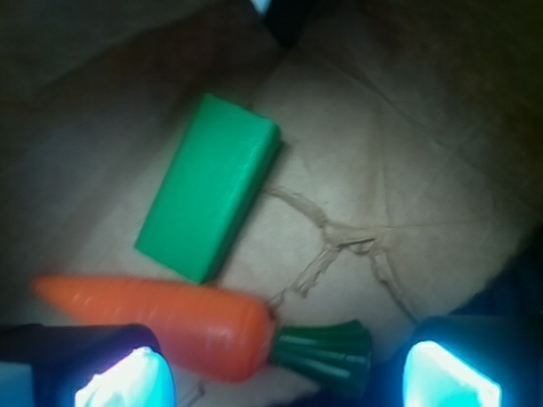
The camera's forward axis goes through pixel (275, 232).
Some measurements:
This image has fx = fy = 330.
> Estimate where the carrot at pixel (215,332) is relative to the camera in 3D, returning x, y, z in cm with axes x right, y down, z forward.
[-1.9, 3.2, 10.4]
